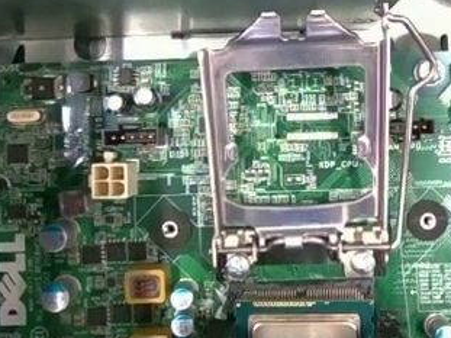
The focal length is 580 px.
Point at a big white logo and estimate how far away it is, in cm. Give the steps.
Pixel: (13, 314)
Endpoints: (11, 241), (11, 325)
Apparent span = 325 − 241 = 84 px
Physical span ≈ 2.4 cm
Distance = focal length × physical span ÷ apparent span = 580 × 2.4 ÷ 84 = 16.6 cm
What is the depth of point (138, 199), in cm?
16.7
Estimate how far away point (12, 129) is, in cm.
16.8
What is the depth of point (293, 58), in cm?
14.7
